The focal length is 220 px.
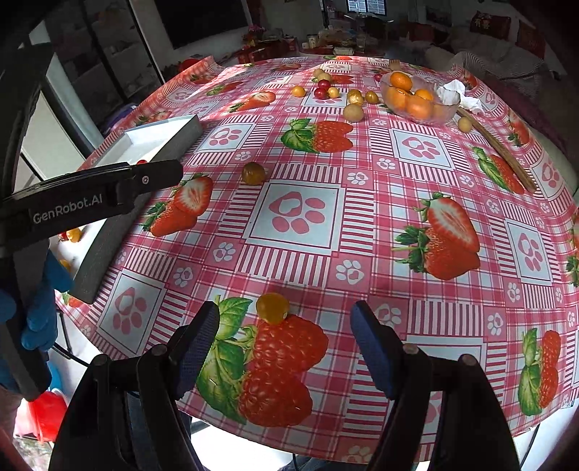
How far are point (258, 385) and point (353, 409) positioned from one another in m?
0.060

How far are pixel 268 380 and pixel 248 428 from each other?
0.115 feet

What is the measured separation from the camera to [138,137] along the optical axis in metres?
0.328

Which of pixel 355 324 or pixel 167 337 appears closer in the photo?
pixel 355 324

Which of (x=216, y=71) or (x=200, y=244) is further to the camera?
(x=216, y=71)

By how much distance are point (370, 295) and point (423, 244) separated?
0.203 ft

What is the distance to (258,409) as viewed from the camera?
0.109 m

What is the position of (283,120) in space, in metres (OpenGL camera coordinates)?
(-0.001, 0.173, -0.270)

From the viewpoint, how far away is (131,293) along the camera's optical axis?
0.168 metres

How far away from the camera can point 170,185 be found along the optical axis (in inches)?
5.11

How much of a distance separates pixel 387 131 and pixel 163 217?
280 mm

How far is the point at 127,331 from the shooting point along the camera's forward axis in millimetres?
148

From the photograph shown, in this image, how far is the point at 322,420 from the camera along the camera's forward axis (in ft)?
0.328

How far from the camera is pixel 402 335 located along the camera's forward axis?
0.390 feet

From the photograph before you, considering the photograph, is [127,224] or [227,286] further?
[127,224]

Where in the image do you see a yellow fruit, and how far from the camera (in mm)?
(272, 307), 130 mm

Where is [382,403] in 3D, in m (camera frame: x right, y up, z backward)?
(0.059, -0.093, -0.099)

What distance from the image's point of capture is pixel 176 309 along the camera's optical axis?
6.08 inches
